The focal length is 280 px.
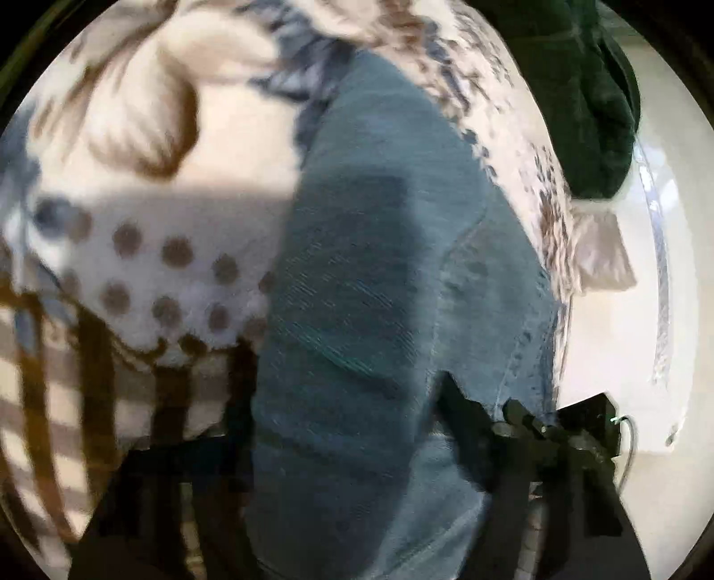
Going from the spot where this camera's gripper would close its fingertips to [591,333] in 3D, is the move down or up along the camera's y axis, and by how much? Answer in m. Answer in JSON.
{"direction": "down", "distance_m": 0.052}

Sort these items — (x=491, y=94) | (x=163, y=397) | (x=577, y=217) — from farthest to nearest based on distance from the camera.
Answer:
(x=577, y=217) → (x=491, y=94) → (x=163, y=397)

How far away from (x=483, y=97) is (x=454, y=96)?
0.320ft

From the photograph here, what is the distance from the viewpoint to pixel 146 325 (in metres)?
0.080

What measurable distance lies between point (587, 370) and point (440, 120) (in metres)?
0.772

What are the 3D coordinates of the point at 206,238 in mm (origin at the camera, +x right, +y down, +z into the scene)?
(-59, -25, 93)

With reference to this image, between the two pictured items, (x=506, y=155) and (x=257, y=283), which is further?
(x=506, y=155)

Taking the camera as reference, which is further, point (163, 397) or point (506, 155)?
point (506, 155)

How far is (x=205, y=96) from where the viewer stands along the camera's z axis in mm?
80

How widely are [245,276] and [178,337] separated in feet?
0.122

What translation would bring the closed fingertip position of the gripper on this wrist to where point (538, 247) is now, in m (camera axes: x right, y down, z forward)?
(0.270, -0.118, 0.213)

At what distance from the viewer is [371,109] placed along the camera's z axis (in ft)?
0.311

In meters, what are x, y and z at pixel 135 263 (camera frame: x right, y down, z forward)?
(-0.083, -0.015, 0.075)

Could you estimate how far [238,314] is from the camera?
104 mm

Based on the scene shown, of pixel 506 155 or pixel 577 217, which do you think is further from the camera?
pixel 577 217

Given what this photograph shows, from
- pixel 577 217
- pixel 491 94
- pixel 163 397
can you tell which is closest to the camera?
pixel 163 397

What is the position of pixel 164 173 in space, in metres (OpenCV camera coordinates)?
(-0.076, -0.050, 0.078)

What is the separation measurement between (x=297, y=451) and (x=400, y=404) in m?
0.039

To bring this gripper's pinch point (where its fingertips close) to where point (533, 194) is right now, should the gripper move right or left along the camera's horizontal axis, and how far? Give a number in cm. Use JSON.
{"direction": "right", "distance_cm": 26.8}

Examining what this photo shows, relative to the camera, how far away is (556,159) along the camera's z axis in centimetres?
49.8

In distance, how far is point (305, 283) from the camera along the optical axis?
0.096 metres

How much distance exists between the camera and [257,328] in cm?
10.9

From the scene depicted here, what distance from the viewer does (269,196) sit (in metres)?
0.107

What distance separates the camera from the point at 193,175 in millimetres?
86

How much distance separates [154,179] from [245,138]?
0.044 metres

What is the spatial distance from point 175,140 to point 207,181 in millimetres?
25

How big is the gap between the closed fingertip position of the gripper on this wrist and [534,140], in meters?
0.544
